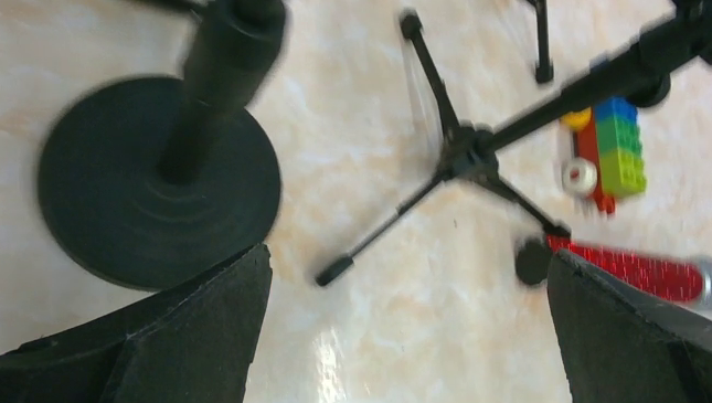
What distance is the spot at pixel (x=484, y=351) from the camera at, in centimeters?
It's about 30.9 centimeters away.
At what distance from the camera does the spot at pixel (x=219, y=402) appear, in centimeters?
The depth is 11.5 centimeters.
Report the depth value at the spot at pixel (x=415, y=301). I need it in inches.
11.7 inches, roughly.
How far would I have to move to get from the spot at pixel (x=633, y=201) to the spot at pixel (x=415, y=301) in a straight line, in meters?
They're about 0.278 meters apart.
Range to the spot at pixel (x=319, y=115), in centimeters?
Depth: 30.3 centimeters.
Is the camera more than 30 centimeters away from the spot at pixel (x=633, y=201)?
Yes
